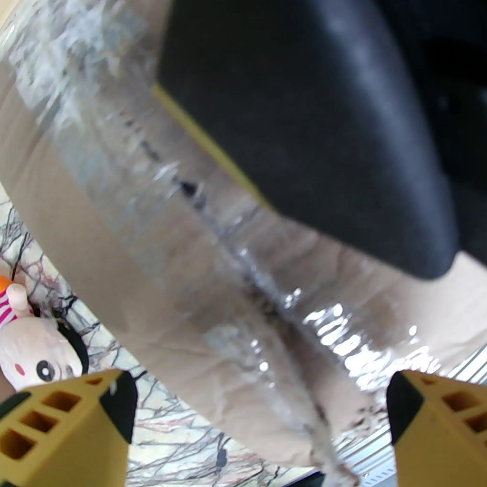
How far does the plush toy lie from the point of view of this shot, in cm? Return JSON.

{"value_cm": 22.4}

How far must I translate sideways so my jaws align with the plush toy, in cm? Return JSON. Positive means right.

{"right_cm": -21.8}

